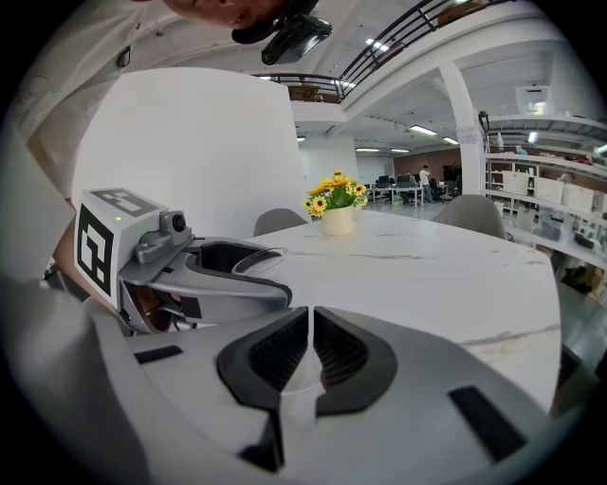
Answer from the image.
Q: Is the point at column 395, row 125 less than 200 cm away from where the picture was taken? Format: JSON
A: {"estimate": false}
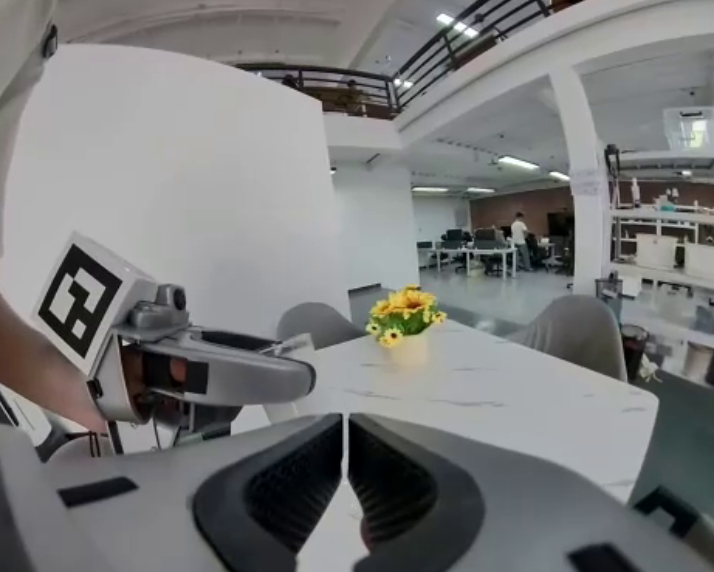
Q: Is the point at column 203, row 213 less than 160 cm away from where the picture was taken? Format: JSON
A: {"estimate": true}
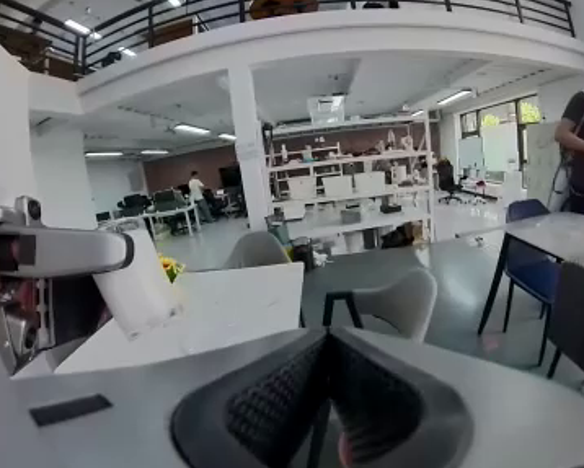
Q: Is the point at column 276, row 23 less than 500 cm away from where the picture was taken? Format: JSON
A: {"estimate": true}
